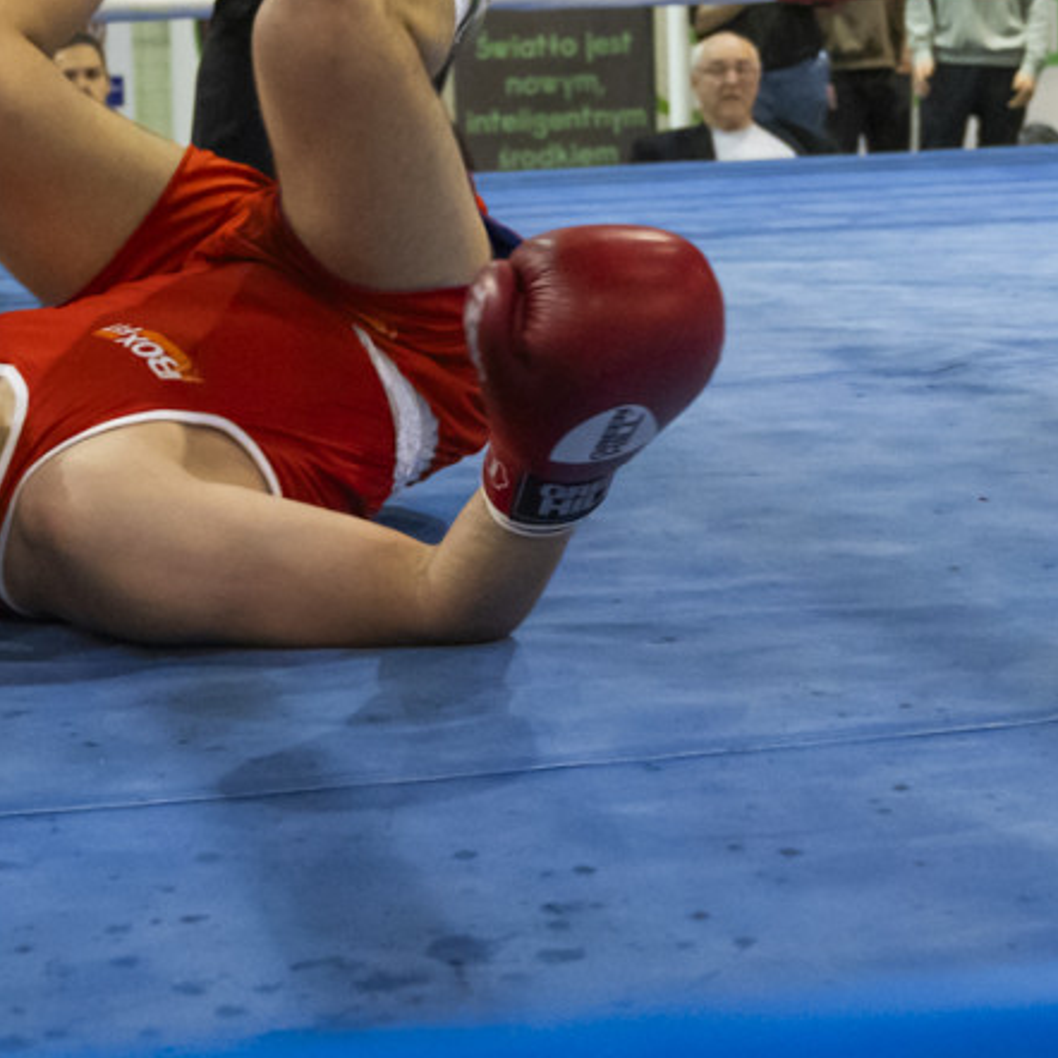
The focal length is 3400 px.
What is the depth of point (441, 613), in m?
2.999
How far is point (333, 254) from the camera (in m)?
3.322
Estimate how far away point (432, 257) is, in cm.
332.8
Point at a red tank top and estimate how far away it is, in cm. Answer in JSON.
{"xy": [195, 381], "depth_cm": 320.8}
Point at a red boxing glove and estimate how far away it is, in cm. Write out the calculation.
Pixel: (585, 362)
Edge pixels: (503, 523), (654, 228)
Size in the image = √((654 - 503)² + (523 - 228)²) = 331 px
Actual size ≈ 27.1 cm
Distance = focal length · actual size / size in the image = 3400 · 27.1 / 331 = 278.4 cm
